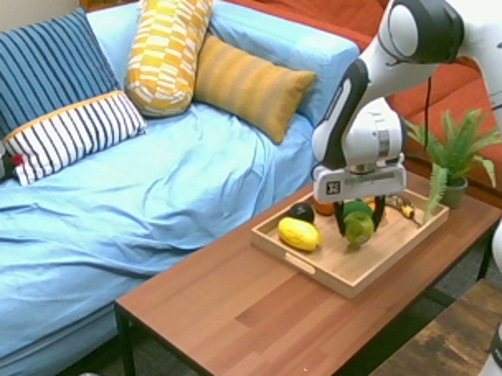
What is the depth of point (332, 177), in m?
1.378
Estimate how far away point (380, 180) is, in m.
1.399
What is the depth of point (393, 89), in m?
1.078
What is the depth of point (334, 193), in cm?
139.9
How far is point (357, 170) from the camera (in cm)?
135.4
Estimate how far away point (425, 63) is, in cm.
102.4
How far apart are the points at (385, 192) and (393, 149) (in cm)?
19.6
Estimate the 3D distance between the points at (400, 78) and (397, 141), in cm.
19.3
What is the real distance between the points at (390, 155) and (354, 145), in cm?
8.8
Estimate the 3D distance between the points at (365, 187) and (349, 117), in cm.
29.6
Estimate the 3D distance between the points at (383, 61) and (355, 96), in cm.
7.6
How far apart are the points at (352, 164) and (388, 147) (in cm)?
7.4
